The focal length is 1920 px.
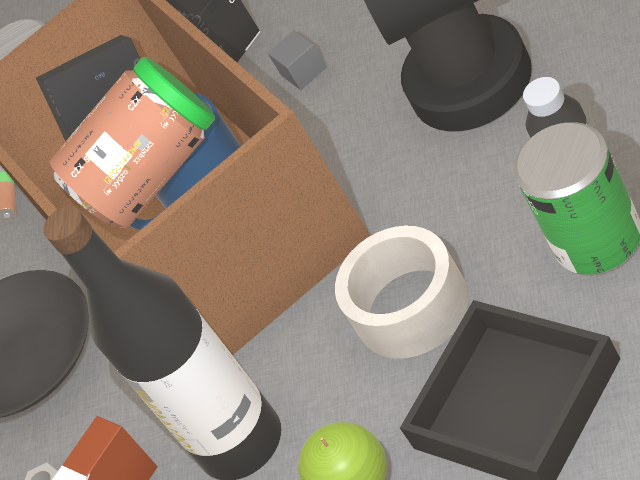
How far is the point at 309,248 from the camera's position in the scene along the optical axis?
1611 mm

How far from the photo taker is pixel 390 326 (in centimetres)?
151.8

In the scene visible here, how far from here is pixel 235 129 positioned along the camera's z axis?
5.870 ft

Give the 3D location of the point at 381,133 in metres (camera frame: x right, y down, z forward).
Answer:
(0.055, -0.095, 1.715)

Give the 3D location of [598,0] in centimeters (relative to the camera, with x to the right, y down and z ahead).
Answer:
(24.8, -21.3, 170.8)

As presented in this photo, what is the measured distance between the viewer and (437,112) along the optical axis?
5.447ft

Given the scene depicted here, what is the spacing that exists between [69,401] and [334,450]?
0.321m

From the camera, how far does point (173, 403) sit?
146.1 centimetres

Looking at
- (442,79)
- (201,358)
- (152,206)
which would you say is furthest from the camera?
(152,206)

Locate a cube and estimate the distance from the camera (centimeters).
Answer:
(297, 60), 176.9 centimeters

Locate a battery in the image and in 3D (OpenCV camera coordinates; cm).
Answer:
[7, 197], at (-30.0, -4.1, 183.8)

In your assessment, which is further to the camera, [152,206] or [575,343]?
[152,206]

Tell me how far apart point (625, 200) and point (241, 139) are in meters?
0.427

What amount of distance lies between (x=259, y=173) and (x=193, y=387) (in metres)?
0.191

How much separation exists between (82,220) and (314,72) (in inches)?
19.21

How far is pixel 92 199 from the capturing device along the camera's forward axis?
5.185 feet

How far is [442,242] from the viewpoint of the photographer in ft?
5.070

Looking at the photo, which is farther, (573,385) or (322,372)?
(322,372)

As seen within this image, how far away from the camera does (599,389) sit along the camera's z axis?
1.452 metres
